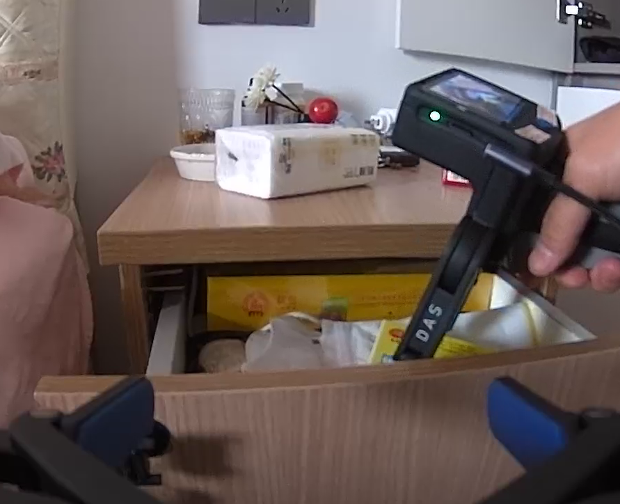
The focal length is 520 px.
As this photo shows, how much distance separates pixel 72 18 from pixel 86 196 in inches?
11.26

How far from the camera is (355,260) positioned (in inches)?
19.01

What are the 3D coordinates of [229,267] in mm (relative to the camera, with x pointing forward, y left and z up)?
(444, 69, -13)

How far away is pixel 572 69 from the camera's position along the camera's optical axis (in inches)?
33.65

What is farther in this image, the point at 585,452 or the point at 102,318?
the point at 102,318

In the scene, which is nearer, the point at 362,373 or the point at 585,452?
the point at 585,452

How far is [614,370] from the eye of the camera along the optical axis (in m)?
0.255

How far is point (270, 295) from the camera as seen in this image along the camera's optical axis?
44.6 centimetres

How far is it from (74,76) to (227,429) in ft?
2.232

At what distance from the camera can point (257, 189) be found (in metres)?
0.460

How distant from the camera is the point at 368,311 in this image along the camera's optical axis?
0.474 metres

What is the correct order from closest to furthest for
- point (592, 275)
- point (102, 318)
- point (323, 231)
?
1. point (592, 275)
2. point (323, 231)
3. point (102, 318)

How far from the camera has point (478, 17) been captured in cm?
79.9

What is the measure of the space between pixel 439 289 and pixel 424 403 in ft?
0.210

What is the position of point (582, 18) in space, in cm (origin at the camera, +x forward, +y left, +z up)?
(82.3, -52.3, 45.6)

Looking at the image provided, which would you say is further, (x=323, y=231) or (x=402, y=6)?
(x=402, y=6)

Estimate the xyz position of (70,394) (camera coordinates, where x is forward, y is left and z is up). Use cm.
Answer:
(20.7, 10.7, -6.3)

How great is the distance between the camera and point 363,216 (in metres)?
0.405

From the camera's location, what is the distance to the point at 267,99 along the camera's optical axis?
0.732 m

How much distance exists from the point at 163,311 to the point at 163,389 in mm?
198

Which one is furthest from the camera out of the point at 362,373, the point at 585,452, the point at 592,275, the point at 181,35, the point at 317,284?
the point at 181,35

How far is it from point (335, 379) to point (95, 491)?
17.1 cm

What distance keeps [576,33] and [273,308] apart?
814 mm
